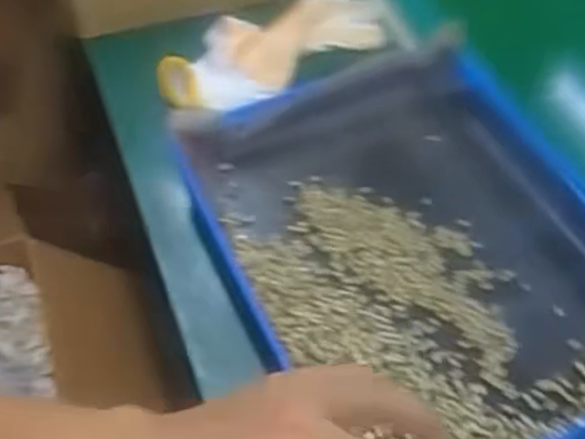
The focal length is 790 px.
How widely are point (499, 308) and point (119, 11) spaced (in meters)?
0.47

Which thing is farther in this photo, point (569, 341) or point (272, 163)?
point (272, 163)

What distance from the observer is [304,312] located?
49.8 cm

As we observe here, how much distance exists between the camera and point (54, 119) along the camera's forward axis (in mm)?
2106

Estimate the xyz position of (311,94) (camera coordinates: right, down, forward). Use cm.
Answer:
(1.5, -9.7, 62.1)

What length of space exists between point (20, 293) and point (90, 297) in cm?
11.2

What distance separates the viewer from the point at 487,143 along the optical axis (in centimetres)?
57.0

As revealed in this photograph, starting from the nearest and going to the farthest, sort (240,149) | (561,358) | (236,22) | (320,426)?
1. (320,426)
2. (561,358)
3. (240,149)
4. (236,22)

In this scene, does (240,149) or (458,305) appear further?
(240,149)

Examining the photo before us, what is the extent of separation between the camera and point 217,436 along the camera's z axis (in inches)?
13.45

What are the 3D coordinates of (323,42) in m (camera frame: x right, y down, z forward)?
(0.028, -0.155, 0.706)

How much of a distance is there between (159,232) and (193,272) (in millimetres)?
49

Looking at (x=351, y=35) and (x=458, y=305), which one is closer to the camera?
(x=458, y=305)

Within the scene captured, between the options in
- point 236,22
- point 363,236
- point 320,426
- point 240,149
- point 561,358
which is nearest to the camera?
point 320,426

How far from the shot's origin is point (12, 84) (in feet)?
6.97

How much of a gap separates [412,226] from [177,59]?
9.74 inches

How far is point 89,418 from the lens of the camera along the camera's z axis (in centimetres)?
38.0

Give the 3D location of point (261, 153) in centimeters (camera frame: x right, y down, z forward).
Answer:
(-2.3, -5.0, 60.8)

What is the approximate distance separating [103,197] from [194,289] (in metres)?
0.88

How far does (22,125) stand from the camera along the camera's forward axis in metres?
2.13

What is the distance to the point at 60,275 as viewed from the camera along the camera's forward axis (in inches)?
45.78

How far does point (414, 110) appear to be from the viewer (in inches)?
24.16

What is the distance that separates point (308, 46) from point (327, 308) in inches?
11.47
